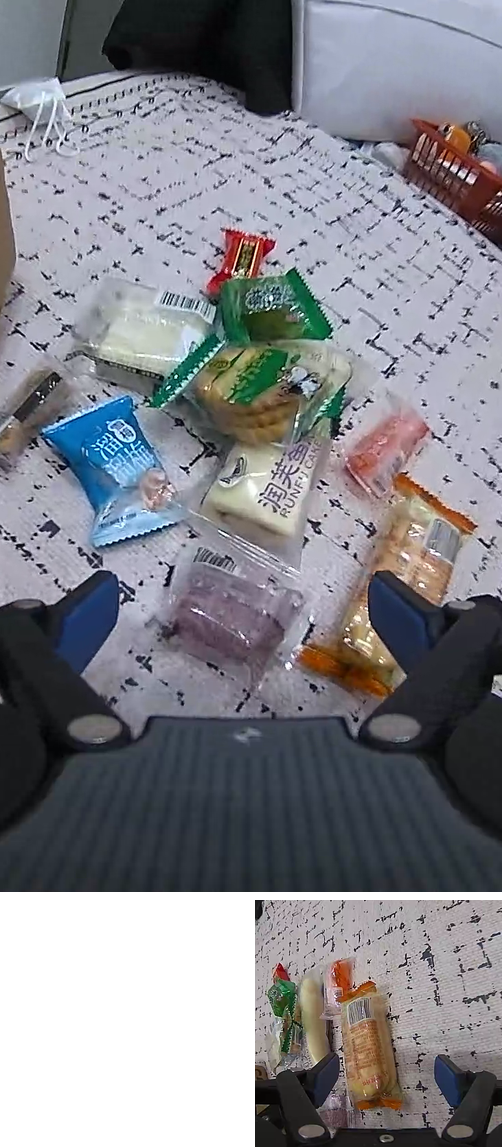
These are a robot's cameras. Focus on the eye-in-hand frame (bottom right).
Question: Sanity check: how long is the orange biscuit pack at (x=369, y=1041) really? Reply in plain English.
Answer: 9.5 cm end to end.

Question: Estimate the camera's range to the orange biscuit pack at (x=369, y=1041). Reply in plain English.
Answer: 18.5 cm, roughly.

